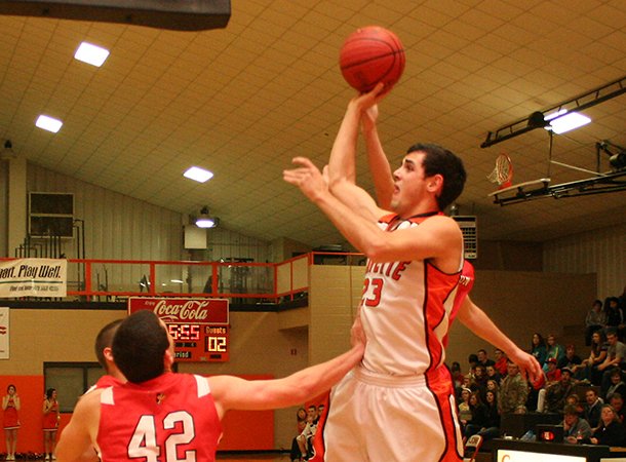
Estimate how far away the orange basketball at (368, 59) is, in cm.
380.9
